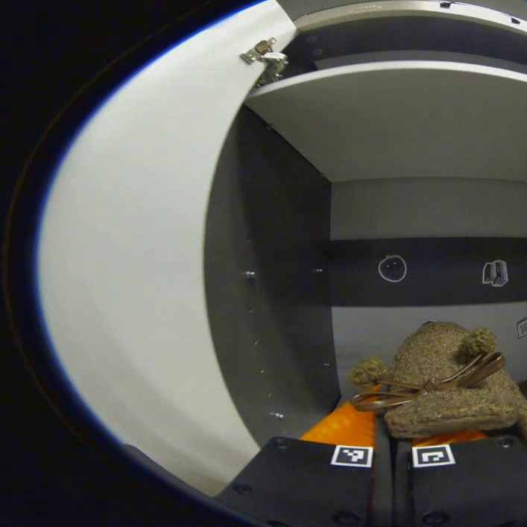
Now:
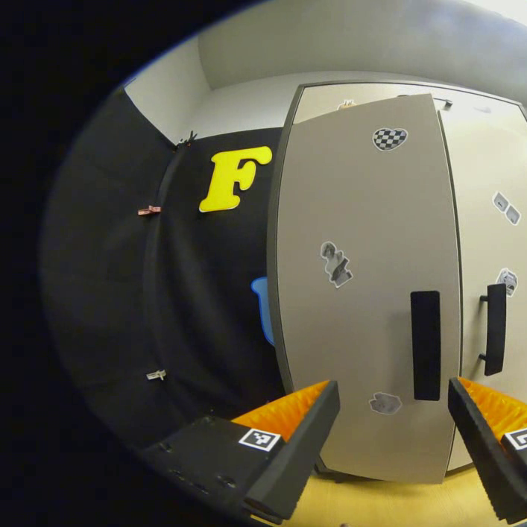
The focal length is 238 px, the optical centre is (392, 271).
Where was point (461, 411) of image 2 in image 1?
on the gripper
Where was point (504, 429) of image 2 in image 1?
on the gripper
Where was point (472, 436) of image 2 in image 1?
on the gripper
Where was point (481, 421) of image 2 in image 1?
on the gripper
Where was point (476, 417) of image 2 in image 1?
on the gripper
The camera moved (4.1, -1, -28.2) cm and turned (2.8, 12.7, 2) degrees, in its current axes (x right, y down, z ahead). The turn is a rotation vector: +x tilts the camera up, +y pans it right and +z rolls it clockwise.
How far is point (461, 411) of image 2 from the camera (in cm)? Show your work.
Same point in image 1: it moves with the camera, so can't triangulate
Estimated depth ~ 10.9 cm
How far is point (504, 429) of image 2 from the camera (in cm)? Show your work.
Same point in image 1: it moves with the camera, so can't triangulate
Estimated depth ~ 7.6 cm
